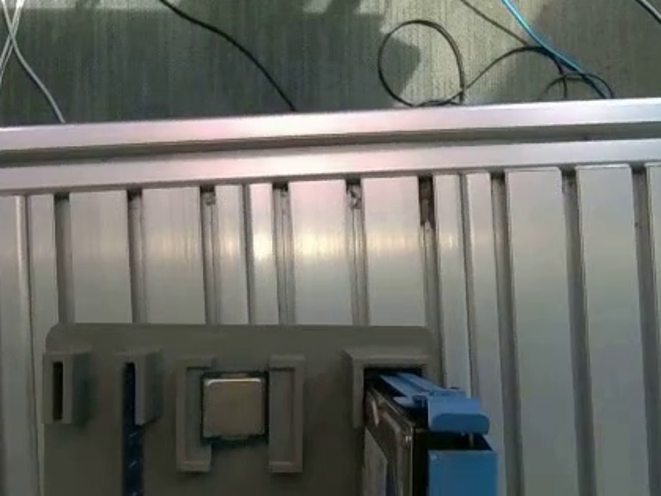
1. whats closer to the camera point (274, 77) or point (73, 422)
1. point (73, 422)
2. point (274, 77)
1. point (73, 422)
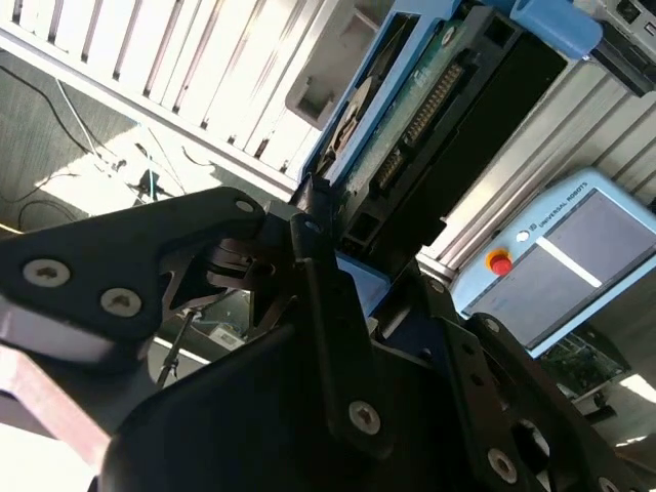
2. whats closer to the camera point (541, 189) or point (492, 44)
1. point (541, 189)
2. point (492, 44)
2. point (492, 44)
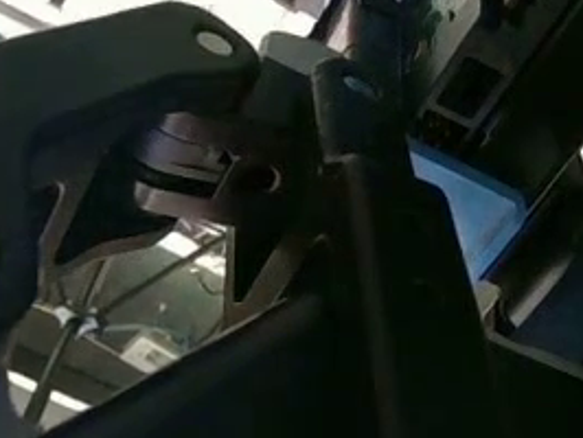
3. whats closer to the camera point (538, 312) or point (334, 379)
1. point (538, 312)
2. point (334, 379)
2. point (334, 379)
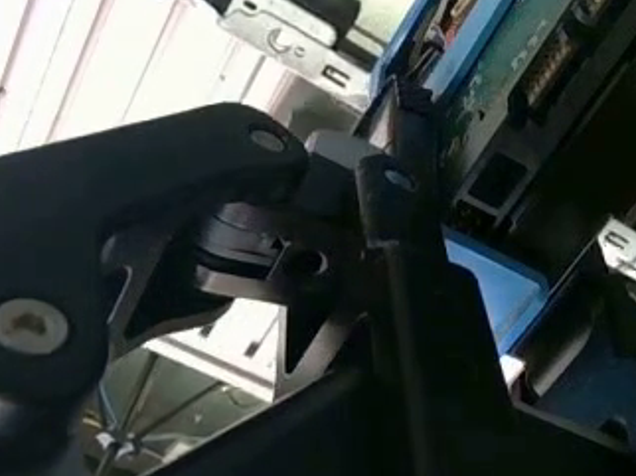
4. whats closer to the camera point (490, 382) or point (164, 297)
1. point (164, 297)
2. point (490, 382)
2. point (490, 382)
